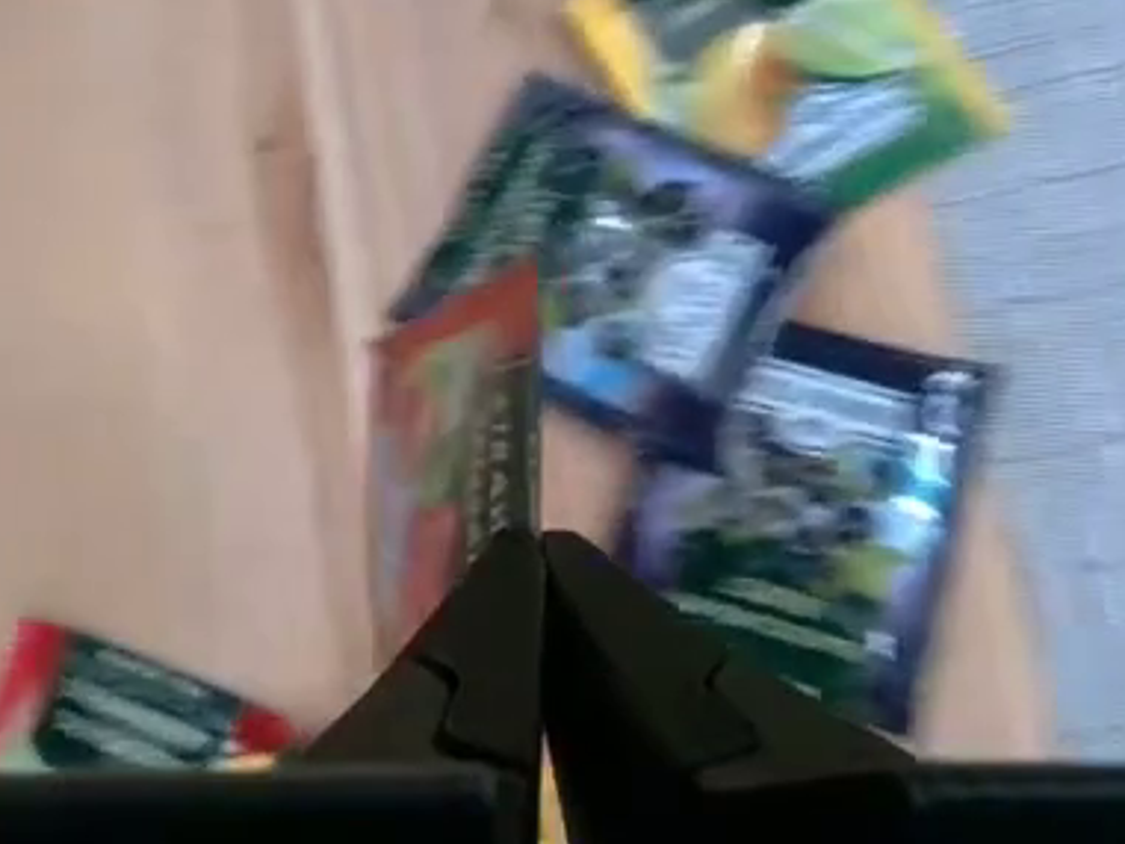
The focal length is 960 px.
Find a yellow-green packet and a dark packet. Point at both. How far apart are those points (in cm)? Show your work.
Yellow-green packet: at (769, 42), depth ~ 21.2 cm
Dark packet: at (792, 514), depth ~ 19.5 cm
Difference across the image ~ 10.3 cm
Depth difference = 21.2 - 19.5 = 1.7 cm
Straight-line distance = sqrt(difference across the image**2 + depth difference**2) = sqrt(10.3**2 + 1.7**2) = 10.4 cm
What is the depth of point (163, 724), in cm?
20.6
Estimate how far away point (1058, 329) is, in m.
0.197
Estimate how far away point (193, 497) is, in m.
0.215
